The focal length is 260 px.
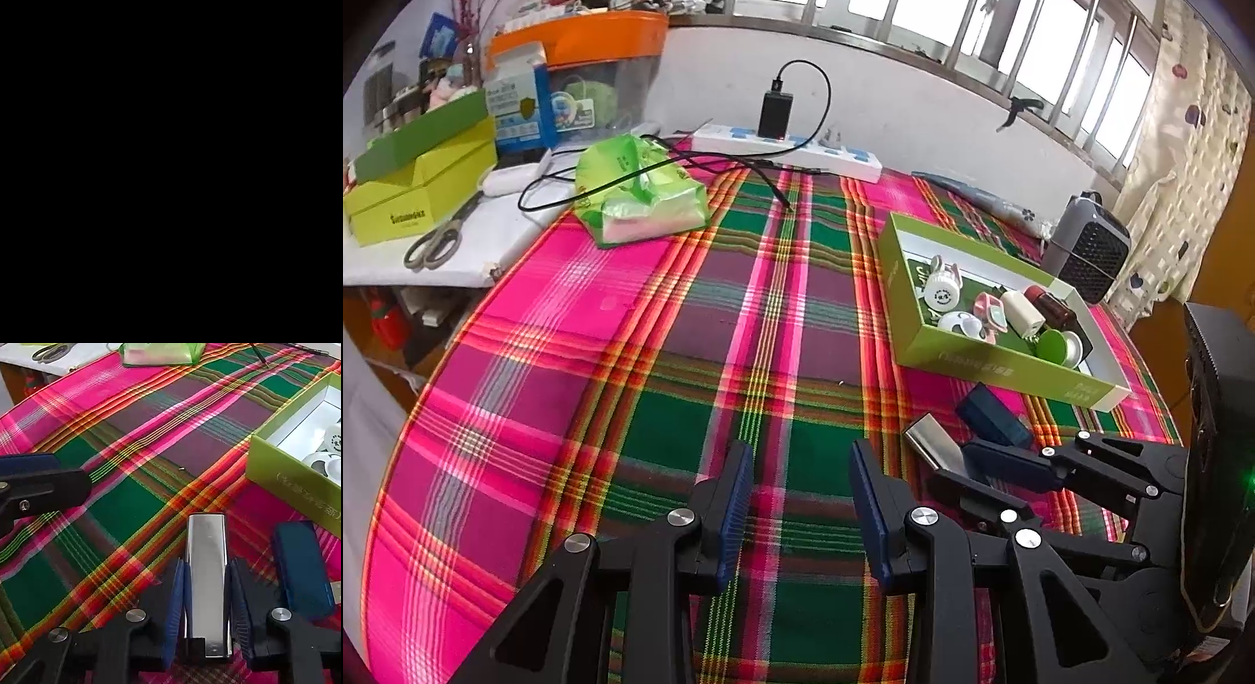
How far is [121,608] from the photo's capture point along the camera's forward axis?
12.2 centimetres

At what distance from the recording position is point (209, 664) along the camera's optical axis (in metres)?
0.096

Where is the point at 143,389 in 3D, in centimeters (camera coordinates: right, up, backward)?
(-3.1, 12.6, -24.1)

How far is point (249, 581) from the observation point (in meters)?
0.096

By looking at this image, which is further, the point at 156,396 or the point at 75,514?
the point at 156,396

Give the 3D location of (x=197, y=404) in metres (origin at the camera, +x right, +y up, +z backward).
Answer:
(0.022, 0.098, -0.215)

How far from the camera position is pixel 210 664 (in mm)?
102

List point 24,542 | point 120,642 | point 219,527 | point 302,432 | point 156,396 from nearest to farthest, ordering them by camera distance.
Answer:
point 120,642 < point 219,527 < point 24,542 < point 302,432 < point 156,396

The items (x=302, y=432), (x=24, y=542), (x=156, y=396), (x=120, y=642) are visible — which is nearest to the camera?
(x=120, y=642)

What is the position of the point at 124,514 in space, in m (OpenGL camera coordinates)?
(-0.028, -0.001, -0.154)

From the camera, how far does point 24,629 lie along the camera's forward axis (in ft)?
0.386

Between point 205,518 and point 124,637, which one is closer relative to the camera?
point 124,637

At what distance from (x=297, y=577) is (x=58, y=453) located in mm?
194

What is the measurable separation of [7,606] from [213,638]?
12.0 cm

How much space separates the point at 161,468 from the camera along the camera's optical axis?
17.2 cm

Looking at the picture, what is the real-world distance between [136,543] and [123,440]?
0.092 metres

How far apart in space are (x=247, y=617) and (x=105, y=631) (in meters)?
0.046

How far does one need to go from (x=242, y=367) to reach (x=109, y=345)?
23.3 centimetres

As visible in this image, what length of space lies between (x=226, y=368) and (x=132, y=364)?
0.366ft

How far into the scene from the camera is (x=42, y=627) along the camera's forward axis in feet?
0.388

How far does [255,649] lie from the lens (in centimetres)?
6.6

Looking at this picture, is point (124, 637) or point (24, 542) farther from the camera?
point (24, 542)

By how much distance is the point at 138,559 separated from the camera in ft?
0.449
